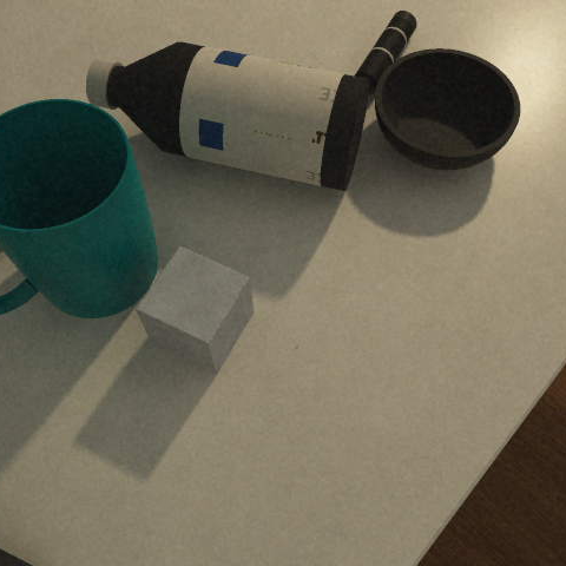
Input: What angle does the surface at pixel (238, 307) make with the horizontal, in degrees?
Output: approximately 89 degrees
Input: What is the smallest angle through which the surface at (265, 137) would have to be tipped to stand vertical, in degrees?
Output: approximately 30 degrees
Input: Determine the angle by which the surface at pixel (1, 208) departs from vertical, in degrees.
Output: approximately 2 degrees
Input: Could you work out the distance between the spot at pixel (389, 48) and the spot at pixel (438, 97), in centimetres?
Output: approximately 4.9 centimetres
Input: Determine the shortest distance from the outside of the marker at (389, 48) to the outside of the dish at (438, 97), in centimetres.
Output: approximately 1.0 centimetres
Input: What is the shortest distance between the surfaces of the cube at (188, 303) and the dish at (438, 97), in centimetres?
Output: approximately 13.7 centimetres
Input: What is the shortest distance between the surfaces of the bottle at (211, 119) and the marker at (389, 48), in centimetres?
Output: approximately 1.2 centimetres
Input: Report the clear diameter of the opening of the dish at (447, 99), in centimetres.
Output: approximately 8.6 centimetres
